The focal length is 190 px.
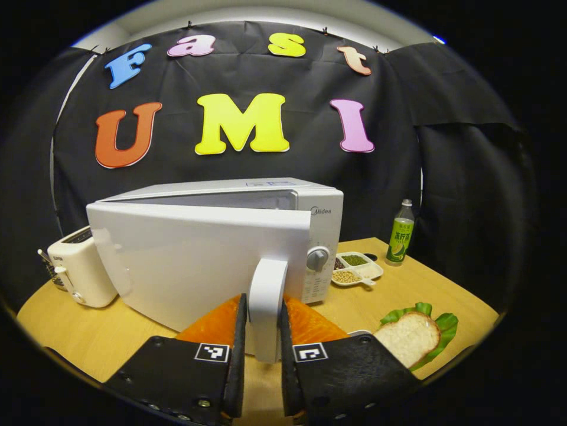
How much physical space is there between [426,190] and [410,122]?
0.376 meters

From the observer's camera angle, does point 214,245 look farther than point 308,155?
No

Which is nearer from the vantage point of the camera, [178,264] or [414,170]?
[178,264]

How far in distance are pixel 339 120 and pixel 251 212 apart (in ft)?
2.303

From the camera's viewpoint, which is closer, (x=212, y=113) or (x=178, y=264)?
(x=178, y=264)

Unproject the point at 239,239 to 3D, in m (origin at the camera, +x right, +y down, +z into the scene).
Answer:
(-0.031, 0.021, 0.128)

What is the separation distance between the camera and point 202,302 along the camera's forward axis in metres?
0.153

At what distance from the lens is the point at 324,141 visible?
2.132 feet

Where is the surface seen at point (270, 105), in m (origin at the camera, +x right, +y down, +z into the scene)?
(-0.036, -0.446, 0.589)

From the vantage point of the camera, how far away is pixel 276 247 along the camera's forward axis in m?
0.127

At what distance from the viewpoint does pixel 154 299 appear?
172mm

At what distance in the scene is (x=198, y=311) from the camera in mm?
158

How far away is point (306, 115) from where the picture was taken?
62.8cm

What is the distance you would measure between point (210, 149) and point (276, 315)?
60.4 cm

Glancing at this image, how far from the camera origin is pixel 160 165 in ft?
1.689

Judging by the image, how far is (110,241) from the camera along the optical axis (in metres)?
0.155

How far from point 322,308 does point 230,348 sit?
29.0 centimetres
